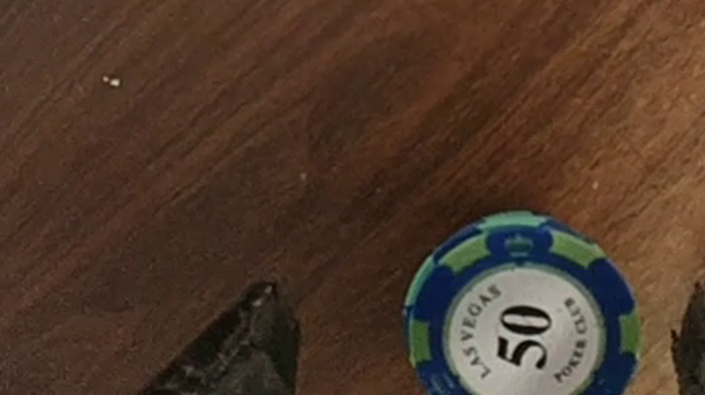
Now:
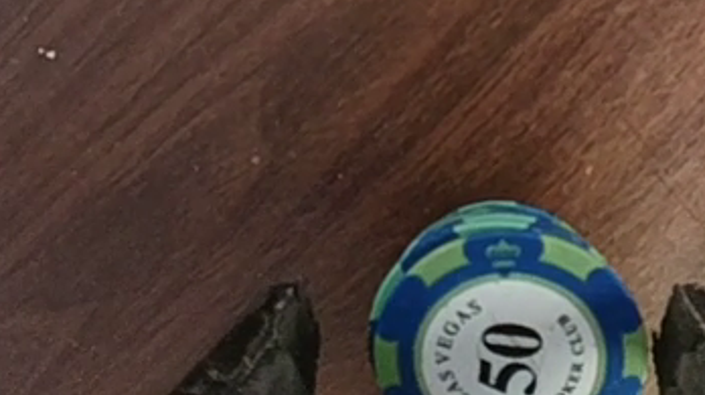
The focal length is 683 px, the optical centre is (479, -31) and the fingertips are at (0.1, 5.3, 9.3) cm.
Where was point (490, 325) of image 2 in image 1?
[507, 307]
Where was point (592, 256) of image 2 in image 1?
[593, 248]
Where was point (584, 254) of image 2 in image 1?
[587, 246]
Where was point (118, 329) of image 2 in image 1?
[171, 329]
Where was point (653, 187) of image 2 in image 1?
[652, 200]
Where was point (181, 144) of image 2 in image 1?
[235, 163]
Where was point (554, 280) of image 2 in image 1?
[561, 268]
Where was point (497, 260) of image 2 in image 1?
[513, 251]
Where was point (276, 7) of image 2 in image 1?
[322, 42]
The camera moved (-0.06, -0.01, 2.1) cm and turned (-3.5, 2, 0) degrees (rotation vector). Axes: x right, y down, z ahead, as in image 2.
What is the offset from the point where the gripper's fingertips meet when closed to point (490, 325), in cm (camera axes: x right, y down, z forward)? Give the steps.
Same point in image 1: (507, 307)
Lens distortion: significant, but it mostly cancels in the depth
Corrected for the turn = (507, 307) rotated by (3.5, -2, 0) degrees = (483, 256)
Disparity in y = 256 - 325 = -69 px
Pixels from centre = 256 - (-31) = 287 px
Depth = (focal length · move down - pixels from centre · move ahead) / disparity = (683 · (-0.01) - 287 · 2.1) / (-69) = (-6.83 - 602.7) / (-69) = -609.53 / (-69) = 8.8 cm
Right of the camera ≈ 0.2 cm
Down from the camera ≈ 5.1 cm
Offset = (right, down, depth) - fingertips = (0.2, 5.1, 8.8) - (0.1, 5.3, 9.3) = (0.1, -0.2, -0.5) cm
Between the fingers? yes
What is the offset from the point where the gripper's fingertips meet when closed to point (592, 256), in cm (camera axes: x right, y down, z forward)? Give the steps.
Same point in image 1: (593, 248)
Lens distortion: significant, but it mostly cancels in the depth
Corrected for the turn = (593, 248) rotated by (3.5, -2, 0) degrees = (566, 199)
Disparity in y = 199 - 256 = -57 px
Pixels from centre = 199 - (-31) = 230 px
Depth = (focal length · move down - pixels from centre · move ahead) / disparity = (683 · (-0.01) - 230 · 2.1) / (-57) = (-6.83 - 483) / (-57) = -489.83 / (-57) = 8.6 cm
Right of the camera ≈ 1.5 cm
Down from the camera ≈ 3.9 cm
Offset = (right, down, depth) - fingertips = (1.5, 3.9, 8.6) - (0.1, 5.3, 9.3) = (1.4, -1.4, -0.7) cm
Between the fingers? maybe
